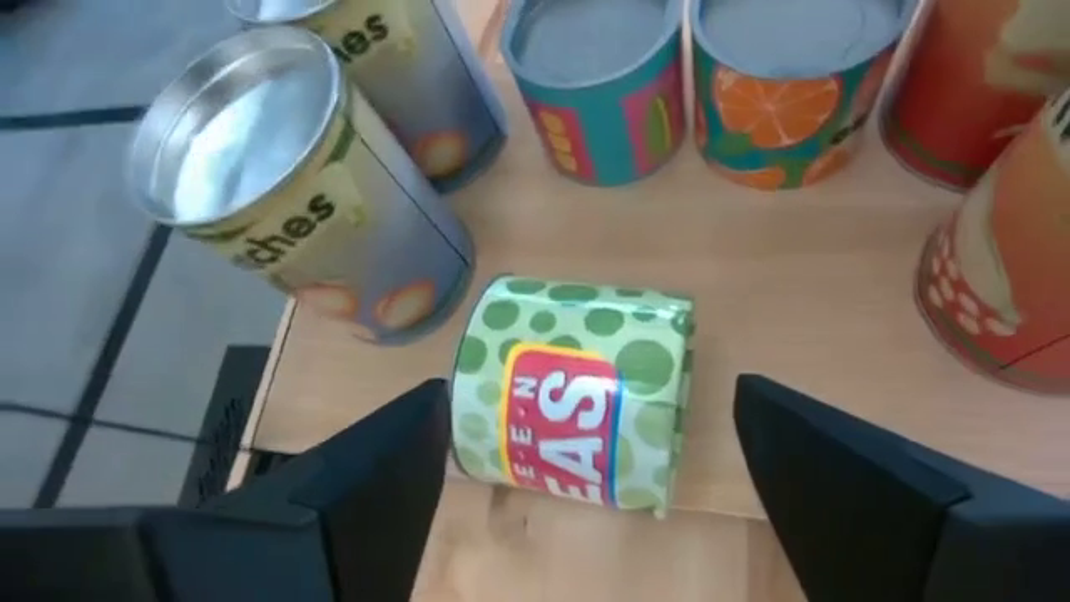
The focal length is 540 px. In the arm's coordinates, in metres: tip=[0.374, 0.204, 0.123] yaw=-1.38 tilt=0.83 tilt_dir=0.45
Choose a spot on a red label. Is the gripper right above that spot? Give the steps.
Red label: pixel (574, 397)
Where the gripper would land: (612, 432)
Error right in the picture ≈ -0.008 m
Error up in the picture ≈ 0.009 m
Picture right, in the arm's axes = (cos(yaw), sin(yaw)) = (cos(-1.38), sin(-1.38)) = (0.190, -0.982)
Picture up, in the arm's axes = (-sin(yaw), cos(yaw)) = (0.982, 0.190)
Move = error right · picture right + error up · picture up = -0.008 · (0.190, -0.982) + 0.009 · (0.982, 0.190) = (0.007, 0.010) m
Goal = tip + move = (0.374, 0.204) + (0.007, 0.010) = (0.381, 0.214) m
Length of the move = √(0.007² + 0.010²) = 0.012 m
Lined up (within 0.02 m)? 0.012 < 0.02, so yes
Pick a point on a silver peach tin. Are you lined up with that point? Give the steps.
Silver peach tin: pixel (291, 184)
Where the gripper would land: (612, 432)
Error right in the picture ≈ -0.072 m
Error up in the picture ≈ 0.057 m
Picture right, in the arm's axes = (cos(yaw), sin(yaw)) = (cos(-1.38), sin(-1.38)) = (0.190, -0.982)
Picture up, in the arm's axes = (-sin(yaw), cos(yaw)) = (0.982, 0.190)
Move = error right · picture right + error up · picture up = -0.072 · (0.190, -0.982) + 0.057 · (0.982, 0.190) = (0.042, 0.082) m
Goal = tip + move = (0.374, 0.204) + (0.042, 0.082) = (0.416, 0.286) m
Length of the move = √(0.042² + 0.082²) = 0.092 m
Lined up (within 0.02 m)? 0.092 ≥ 0.02, so no
